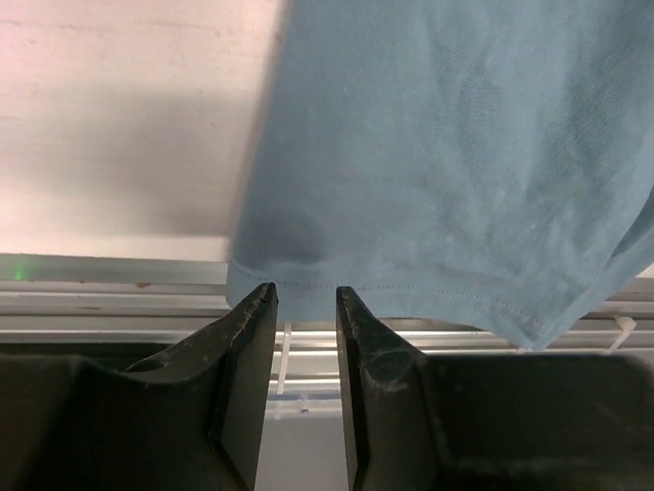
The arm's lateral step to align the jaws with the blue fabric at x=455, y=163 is 0.056 meters right.
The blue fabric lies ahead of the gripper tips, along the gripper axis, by 0.038 meters.
